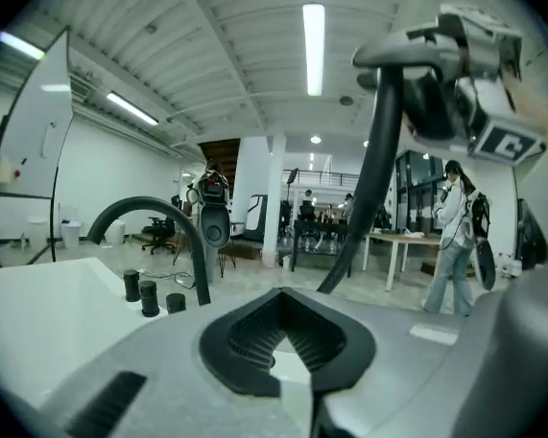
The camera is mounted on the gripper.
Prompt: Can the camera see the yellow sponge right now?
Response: No.

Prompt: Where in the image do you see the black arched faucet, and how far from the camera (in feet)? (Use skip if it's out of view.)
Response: (200, 263), 1 foot

